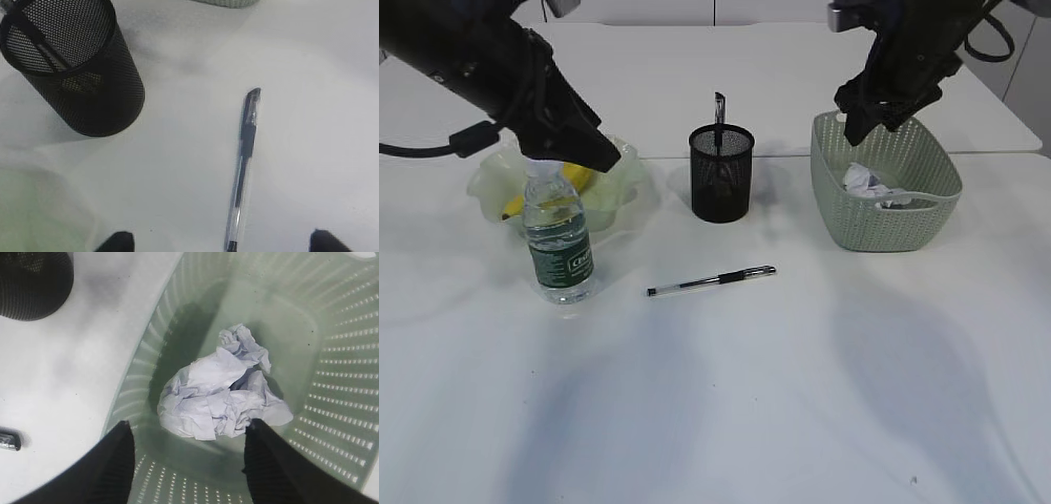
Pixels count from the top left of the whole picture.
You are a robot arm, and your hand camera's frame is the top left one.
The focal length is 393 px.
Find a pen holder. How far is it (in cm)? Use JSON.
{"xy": [73, 57], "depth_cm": 35.0}
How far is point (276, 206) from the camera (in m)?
0.332
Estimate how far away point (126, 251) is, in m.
0.109
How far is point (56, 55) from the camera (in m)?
0.328
